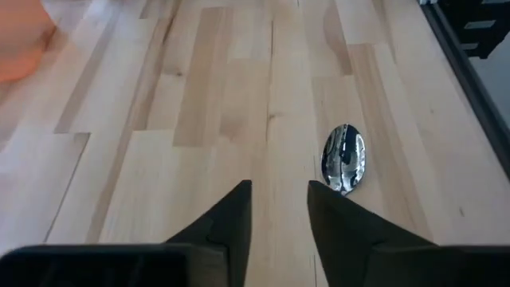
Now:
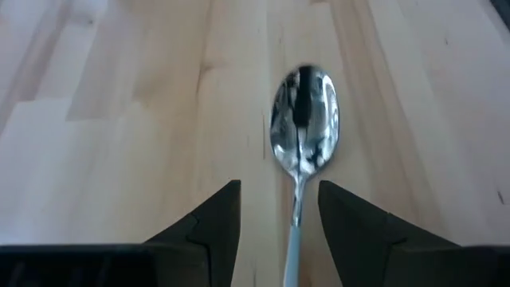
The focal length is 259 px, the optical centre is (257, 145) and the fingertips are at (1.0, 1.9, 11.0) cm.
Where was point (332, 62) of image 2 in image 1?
[357, 120]
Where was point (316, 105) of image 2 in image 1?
[353, 152]
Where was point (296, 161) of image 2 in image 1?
[339, 183]
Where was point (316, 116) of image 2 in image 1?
[353, 158]
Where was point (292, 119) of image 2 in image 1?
[338, 159]
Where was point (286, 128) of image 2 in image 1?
[333, 164]
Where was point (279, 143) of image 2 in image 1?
[329, 173]
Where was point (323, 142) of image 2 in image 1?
[356, 173]
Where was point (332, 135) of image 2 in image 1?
[361, 169]
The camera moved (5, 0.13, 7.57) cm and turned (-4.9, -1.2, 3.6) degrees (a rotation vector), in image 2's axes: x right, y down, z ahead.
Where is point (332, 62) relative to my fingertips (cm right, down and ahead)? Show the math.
Match in image 1: (357, 120)
Lens distortion: small
With the camera's turn undone = (357, 120) rotated by (4.9, 1.2, -3.6) degrees = (362, 91)
Disparity in x = 362 - 332 = 30 px
Pixels from centre = 362 - 257 = 105 px
Depth = (focal length × move right - pixels from centre × move ahead) / disparity = (259 × 5 - 105 × 7.57) / 30 = (1295 - 794.85) / 30 = 500.15 / 30 = 16.7 cm
Right of the camera = (x - centre x) × depth / focal length = (332 - 257) × 16.7 / 259 = 4.8 cm
Down from the camera = (y - centre y) × depth / focal length = (62 - 145) × 16.7 / 259 = -5.4 cm
From the fingertips = (right, down, depth) - fingertips = (4.8, -5.4, 16.7) - (1.0, 1.9, 11.0) = (3.8, -7.3, 5.7) cm
Would closing now pinch that exact spot? no
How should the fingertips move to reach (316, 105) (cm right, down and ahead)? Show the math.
Match in image 1: (353, 152)
Lens distortion: small
With the camera's turn undone = (353, 152) rotated by (4.9, 1.2, -3.6) degrees = (359, 124)
Disparity in x = 359 - 316 = 43 px
Pixels from centre = 359 - 257 = 102 px
Depth = (focal length × move right - pixels from centre × move ahead) / disparity = (259 × 5 - 102 × 7.57) / 43 = (1295 - 772.14) / 43 = 522.86 / 43 = 12.2 cm
Right of the camera = (x - centre x) × depth / focal length = (316 - 257) × 12.2 / 259 = 2.8 cm
Down from the camera = (y - centre y) × depth / focal length = (105 - 145) × 12.2 / 259 = -1.9 cm
From the fingertips = (right, down, depth) - fingertips = (2.8, -1.9, 12.2) - (1.0, 1.9, 11.0) = (1.8, -3.8, 1.2) cm
Would closing now pinch that exact spot? no
